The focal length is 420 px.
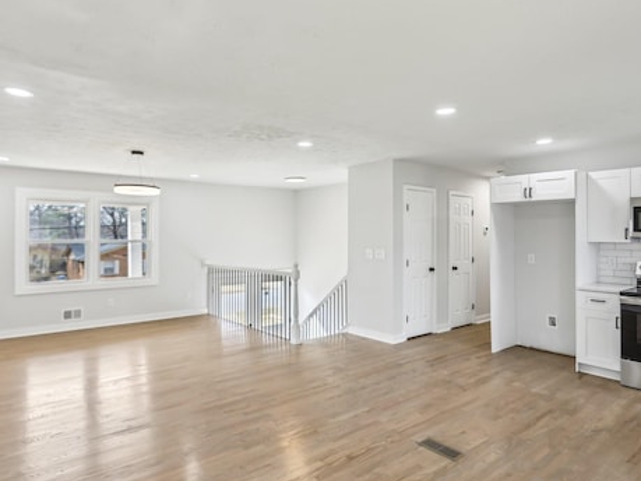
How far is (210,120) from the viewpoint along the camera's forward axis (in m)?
3.81

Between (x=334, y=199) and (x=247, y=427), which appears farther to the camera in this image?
(x=334, y=199)

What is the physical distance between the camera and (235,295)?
7.66 metres

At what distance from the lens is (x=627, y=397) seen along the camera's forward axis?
3.98m

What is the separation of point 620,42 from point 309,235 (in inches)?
284

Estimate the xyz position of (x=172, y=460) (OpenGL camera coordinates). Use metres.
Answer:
(-1.00, -1.49, -2.84)

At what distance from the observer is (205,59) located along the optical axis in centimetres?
249

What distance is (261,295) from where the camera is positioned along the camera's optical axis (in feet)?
22.6

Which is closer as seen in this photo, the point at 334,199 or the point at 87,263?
the point at 87,263

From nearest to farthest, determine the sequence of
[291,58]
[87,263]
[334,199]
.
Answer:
[291,58] → [87,263] → [334,199]

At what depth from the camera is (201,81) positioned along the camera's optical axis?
9.34 feet

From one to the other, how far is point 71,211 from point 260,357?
4224 mm

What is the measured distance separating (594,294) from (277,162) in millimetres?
4170

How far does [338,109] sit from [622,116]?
8.11 ft

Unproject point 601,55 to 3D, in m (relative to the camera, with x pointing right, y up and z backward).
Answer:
(1.64, 1.08, -2.49)

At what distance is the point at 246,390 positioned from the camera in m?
4.11

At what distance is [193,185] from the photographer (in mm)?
8066

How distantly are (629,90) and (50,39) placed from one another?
3754 millimetres

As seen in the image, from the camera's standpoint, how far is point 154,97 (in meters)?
3.16

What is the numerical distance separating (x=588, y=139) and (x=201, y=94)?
4.00m

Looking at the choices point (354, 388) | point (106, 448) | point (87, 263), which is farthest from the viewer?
point (87, 263)

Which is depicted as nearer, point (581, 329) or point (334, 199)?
point (581, 329)

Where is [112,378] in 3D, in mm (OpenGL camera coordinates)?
(-2244, -1480, -4501)
